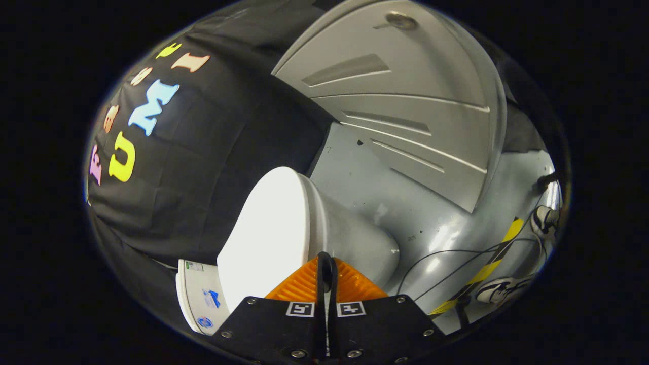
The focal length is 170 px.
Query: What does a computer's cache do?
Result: It keeps recently or often used data close at hand so it can be fetched faster.
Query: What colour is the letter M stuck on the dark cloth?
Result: The letter M is light blue.
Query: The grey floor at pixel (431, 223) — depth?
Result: 16.9 in
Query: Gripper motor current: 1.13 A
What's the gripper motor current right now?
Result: 1.13 A
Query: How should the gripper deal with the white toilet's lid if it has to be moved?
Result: Hold it by the rim and swing it slowly on its hinge, without letting it slam.
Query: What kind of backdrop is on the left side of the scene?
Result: A black cloth with colourful letters
